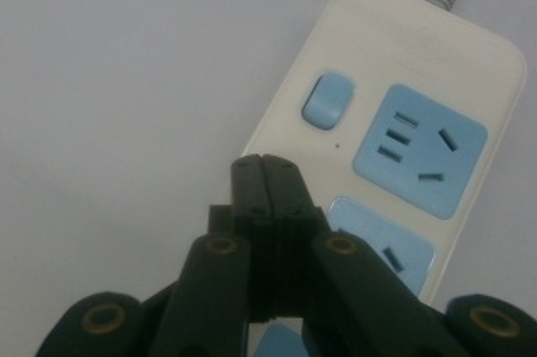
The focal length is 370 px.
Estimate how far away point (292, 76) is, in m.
0.12
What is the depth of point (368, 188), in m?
0.11
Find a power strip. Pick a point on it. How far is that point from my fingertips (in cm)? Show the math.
Where the fingertips would meet: pixel (257, 182), depth ≈ 11.2 cm
Power strip: pixel (388, 112), depth ≈ 11.9 cm
Ahead = object depth - fingertip depth = 11.9 - 11.2 = 0.7 cm
Right of the fingertips ≈ 4.3 cm
Down from the fingertips ≈ -2.2 cm
Straight-line distance = sqrt(ahead^2 + right^2 + down^2) = sqrt(0.7^2 + 4.3^2 + (-2.2)^2) = 4.9 cm
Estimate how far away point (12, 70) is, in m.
0.15
